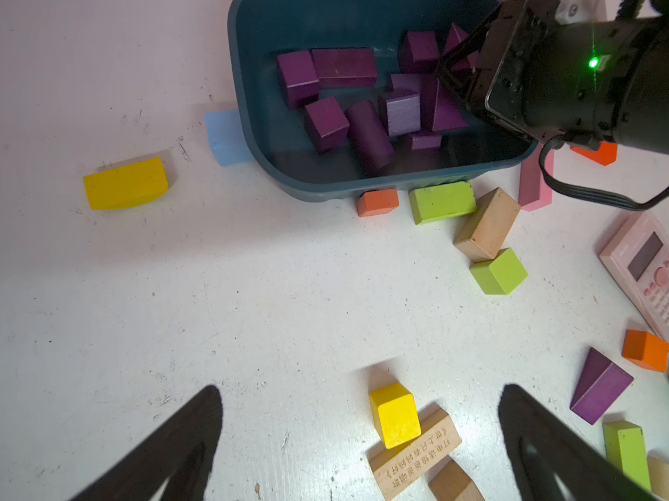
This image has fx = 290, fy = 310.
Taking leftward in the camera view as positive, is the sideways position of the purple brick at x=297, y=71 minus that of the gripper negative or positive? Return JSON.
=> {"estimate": "positive"}
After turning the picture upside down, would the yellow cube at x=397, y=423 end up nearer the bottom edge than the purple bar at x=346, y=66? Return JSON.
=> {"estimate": "no"}
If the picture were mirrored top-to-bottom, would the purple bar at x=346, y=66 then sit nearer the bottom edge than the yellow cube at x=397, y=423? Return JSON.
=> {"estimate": "yes"}
